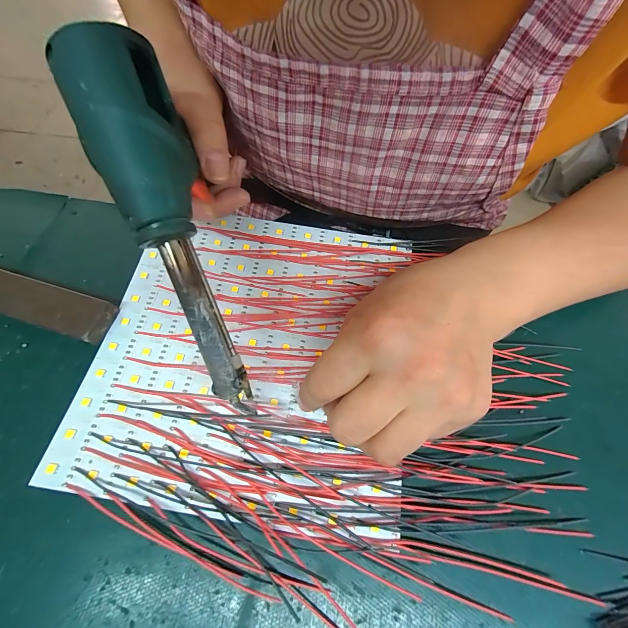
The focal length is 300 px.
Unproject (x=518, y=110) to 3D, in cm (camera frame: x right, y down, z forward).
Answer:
(10.3, -10.3, 15.3)

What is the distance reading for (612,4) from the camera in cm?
11.4

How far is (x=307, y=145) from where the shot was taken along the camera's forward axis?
20.0 centimetres

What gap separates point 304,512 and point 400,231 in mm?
254

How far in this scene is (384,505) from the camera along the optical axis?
0.18 meters

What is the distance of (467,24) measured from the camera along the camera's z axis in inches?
5.85

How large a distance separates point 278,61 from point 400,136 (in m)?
0.08

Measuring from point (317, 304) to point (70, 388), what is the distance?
175mm

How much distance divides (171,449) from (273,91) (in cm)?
22.2

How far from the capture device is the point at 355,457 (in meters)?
0.19

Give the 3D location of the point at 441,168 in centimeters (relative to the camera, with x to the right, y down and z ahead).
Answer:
(7.9, -9.0, 18.8)

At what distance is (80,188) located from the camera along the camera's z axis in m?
1.38

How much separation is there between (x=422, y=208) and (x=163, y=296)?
0.679 feet

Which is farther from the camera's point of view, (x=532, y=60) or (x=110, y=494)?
(x=110, y=494)

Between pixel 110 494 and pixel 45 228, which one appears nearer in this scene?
pixel 110 494

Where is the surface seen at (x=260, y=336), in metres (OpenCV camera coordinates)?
(-0.039, 0.016, 0.220)

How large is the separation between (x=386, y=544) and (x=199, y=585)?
0.10m

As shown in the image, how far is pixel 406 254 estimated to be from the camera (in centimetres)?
24.9

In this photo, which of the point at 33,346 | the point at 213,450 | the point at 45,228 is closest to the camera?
the point at 213,450

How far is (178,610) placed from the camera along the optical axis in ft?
0.51

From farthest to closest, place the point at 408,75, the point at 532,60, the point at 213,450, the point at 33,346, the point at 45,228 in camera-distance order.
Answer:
the point at 45,228
the point at 33,346
the point at 213,450
the point at 408,75
the point at 532,60

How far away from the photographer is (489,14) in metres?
0.14

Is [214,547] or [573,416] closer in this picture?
[214,547]
